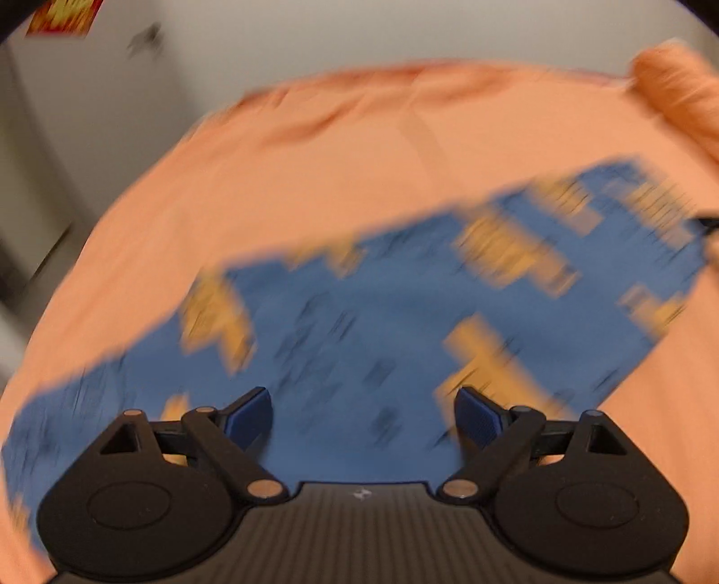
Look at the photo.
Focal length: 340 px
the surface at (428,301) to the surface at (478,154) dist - 18.7 cm.
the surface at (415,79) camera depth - 47.0 cm.
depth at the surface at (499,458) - 6.9 cm.
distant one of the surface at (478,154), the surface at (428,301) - The surface at (478,154).
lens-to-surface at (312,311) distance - 18.9 cm.
